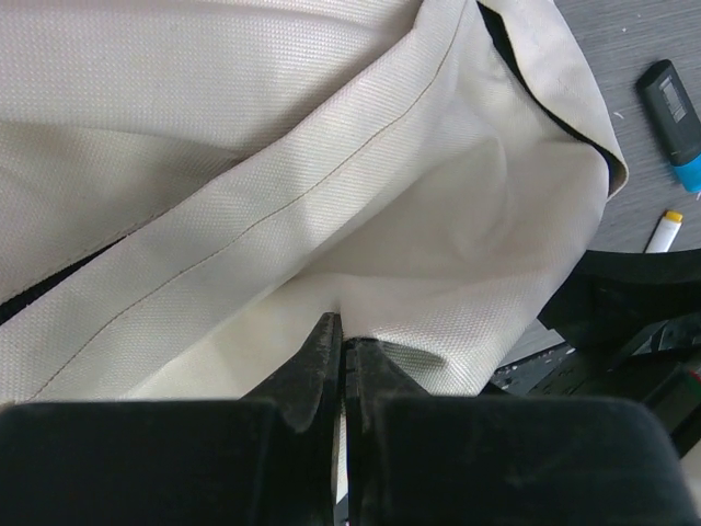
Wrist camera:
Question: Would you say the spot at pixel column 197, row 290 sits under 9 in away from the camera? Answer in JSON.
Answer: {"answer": true}

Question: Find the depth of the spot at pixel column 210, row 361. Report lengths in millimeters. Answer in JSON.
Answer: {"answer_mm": 175}

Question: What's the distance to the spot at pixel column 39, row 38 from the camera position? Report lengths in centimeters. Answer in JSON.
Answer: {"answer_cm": 10.2}

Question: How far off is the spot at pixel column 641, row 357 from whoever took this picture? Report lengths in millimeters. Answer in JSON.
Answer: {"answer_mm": 171}

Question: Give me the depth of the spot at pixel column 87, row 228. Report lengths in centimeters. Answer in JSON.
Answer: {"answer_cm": 14.4}

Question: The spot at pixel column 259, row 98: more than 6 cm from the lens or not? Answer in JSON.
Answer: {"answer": true}

